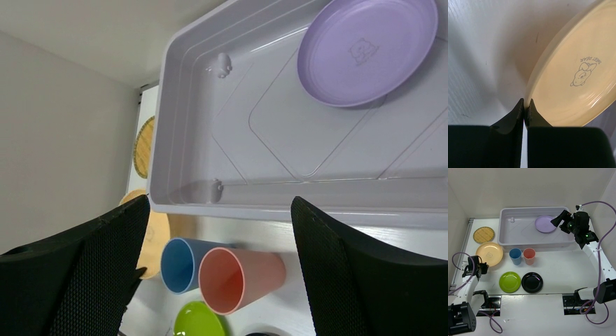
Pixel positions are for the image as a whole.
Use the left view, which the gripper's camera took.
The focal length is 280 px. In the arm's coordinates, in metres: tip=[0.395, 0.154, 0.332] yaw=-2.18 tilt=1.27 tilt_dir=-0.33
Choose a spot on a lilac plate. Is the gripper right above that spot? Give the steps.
Lilac plate: pixel (364, 52)
Spot straight below the gripper: (379, 230)
Error right in the picture ~ 0.020 m, ignoring height (the point only appears left of the landing spot because of the viewpoint)
Error up in the picture ~ 0.268 m
Picture right, in the arm's axes = (cos(yaw), sin(yaw)) = (cos(-2.18), sin(-2.18)) = (-0.572, -0.820)
Picture up, in the arm's axes = (-sin(yaw), cos(yaw)) = (0.820, -0.572)
Move = error right * picture right + error up * picture up = 0.020 * (-0.572, -0.820) + 0.268 * (0.820, -0.572) = (0.208, -0.170) m
Goal = tip + move = (0.395, 0.154) + (0.208, -0.170) = (0.603, -0.016) m
Length of the move = sqrt(0.208**2 + (-0.170)**2) = 0.269 m
Lined up (within 0.02 m)? 0.269 >= 0.02, so no
